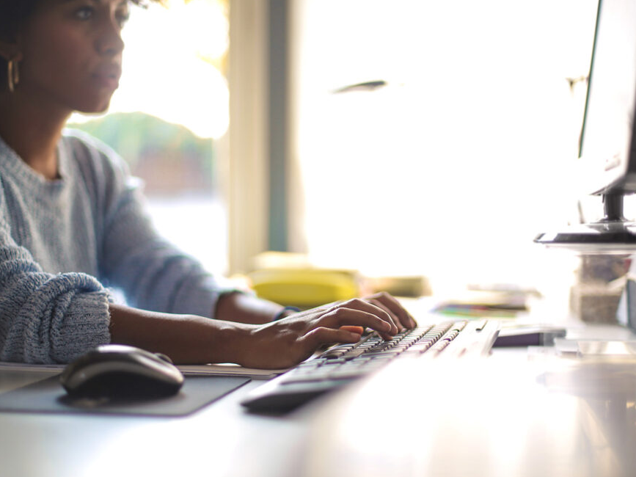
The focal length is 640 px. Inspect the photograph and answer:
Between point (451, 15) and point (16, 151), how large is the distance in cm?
177

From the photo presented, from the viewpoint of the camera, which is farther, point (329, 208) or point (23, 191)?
point (329, 208)

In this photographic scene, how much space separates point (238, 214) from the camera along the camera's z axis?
2828mm

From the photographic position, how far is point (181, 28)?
2682mm

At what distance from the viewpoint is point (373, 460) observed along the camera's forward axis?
364 mm

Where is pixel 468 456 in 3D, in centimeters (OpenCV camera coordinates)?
(9, 13, 37)

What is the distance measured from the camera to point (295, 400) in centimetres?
54

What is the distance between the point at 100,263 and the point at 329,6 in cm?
176

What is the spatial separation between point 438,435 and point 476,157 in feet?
6.89

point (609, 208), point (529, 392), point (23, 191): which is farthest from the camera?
point (23, 191)

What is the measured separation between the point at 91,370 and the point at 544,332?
657 millimetres

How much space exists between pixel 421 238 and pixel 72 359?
1872mm

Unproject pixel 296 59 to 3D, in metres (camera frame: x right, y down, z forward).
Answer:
(-0.09, -0.80, 2.85)

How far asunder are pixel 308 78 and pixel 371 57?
326mm

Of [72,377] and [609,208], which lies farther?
[609,208]

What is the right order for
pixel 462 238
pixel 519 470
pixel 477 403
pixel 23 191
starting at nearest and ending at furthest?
pixel 519 470, pixel 477 403, pixel 23 191, pixel 462 238

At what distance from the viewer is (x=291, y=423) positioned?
0.52 m

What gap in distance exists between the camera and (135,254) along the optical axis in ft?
4.46

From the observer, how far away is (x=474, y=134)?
94.0 inches

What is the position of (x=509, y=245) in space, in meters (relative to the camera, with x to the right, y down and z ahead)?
(0.70, 0.03, 2.34)

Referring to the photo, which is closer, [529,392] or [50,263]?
[529,392]

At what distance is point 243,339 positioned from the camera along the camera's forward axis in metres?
0.77

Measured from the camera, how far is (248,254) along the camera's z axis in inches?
113
